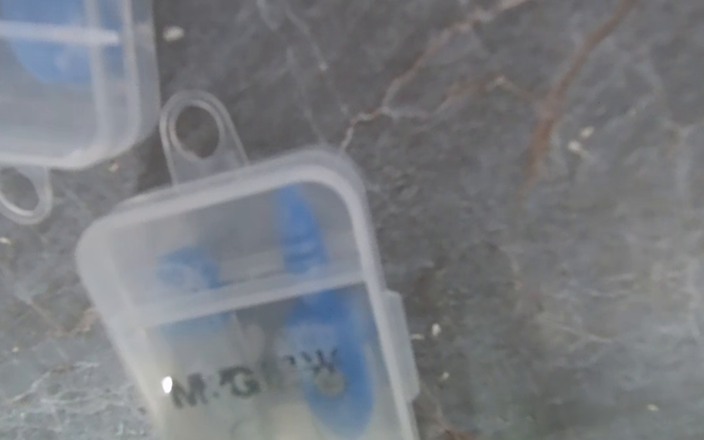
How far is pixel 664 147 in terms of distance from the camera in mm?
68

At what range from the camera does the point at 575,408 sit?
3.27 inches

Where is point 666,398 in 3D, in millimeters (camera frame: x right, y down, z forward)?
(59, 31, 82)

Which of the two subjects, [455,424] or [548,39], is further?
[455,424]

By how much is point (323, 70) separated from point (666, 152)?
0.172 feet

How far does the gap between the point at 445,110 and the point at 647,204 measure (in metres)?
0.035

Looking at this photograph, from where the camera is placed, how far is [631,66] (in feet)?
0.213

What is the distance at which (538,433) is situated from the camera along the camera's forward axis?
85 millimetres

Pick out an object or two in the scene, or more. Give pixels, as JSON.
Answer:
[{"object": "blue compass", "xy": [326, 360]}]

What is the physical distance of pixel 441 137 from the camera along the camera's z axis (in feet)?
0.225

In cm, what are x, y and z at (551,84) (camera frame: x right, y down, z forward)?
(2.8, -1.8, 6.6)

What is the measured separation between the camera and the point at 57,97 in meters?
0.068

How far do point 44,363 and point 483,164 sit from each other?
9.2cm

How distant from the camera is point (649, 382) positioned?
81 mm

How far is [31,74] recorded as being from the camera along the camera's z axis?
0.220 feet

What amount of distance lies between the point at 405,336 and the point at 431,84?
0.040 m
